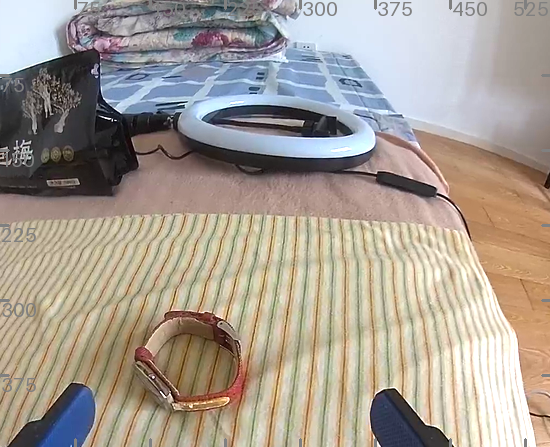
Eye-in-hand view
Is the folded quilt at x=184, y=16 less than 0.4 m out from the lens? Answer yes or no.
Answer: no
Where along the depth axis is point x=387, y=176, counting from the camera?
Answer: around 0.345 m
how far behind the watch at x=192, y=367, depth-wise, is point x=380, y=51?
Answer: around 1.135 m
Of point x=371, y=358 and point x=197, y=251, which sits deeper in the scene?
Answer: point x=197, y=251
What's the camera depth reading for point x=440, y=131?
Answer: around 1.492 m
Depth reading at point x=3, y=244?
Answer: around 0.243 m
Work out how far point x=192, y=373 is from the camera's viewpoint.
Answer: around 0.166 m
